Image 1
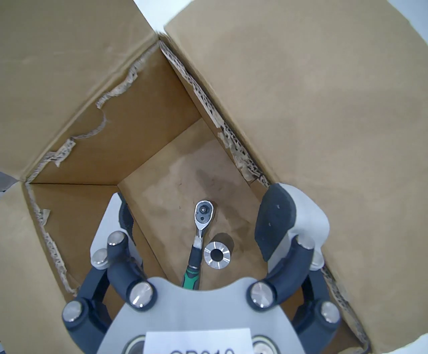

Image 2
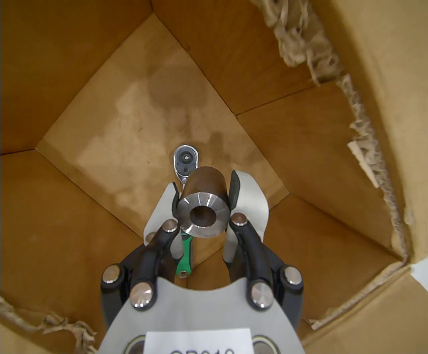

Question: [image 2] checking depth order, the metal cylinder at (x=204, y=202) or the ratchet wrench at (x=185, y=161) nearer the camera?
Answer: the metal cylinder

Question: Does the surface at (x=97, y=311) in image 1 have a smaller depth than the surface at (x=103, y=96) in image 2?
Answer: yep

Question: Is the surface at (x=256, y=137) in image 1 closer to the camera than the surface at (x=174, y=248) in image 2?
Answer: nope

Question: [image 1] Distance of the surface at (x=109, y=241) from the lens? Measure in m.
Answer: 0.080 metres

